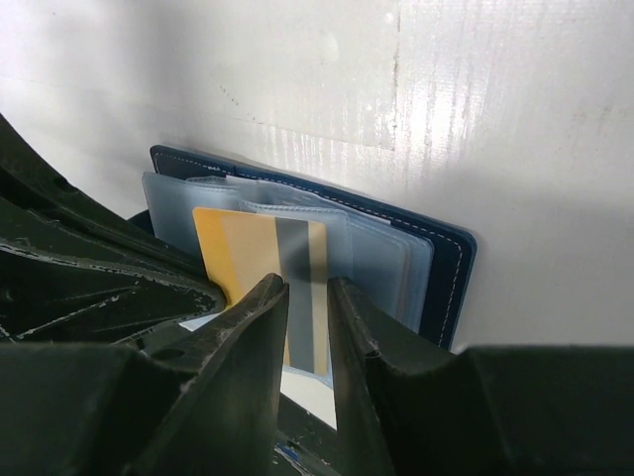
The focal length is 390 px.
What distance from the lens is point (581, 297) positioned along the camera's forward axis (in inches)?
4.21

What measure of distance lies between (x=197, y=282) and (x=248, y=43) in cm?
9.6

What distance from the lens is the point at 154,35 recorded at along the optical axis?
16.4cm

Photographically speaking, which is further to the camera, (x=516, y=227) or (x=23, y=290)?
(x=23, y=290)

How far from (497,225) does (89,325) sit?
0.160m

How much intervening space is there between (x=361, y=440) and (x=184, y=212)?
133 mm

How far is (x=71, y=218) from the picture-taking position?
0.147m

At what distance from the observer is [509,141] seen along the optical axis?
0.329 ft

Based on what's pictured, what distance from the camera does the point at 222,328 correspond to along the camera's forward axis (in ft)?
0.291

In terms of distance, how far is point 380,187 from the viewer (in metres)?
0.130

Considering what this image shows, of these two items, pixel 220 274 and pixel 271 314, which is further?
pixel 220 274

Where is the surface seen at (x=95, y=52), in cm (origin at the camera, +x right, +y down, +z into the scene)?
(-11.6, -9.8, 19.8)

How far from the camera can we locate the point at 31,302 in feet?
0.485

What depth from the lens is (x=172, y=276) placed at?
15.9 cm

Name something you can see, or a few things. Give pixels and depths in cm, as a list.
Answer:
- sleeves (340, 238): 14.0 cm

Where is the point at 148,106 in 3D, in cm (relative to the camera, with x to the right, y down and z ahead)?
(-8.4, -6.6, 18.9)

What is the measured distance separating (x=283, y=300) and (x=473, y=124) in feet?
0.258

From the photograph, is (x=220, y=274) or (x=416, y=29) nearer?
(x=416, y=29)
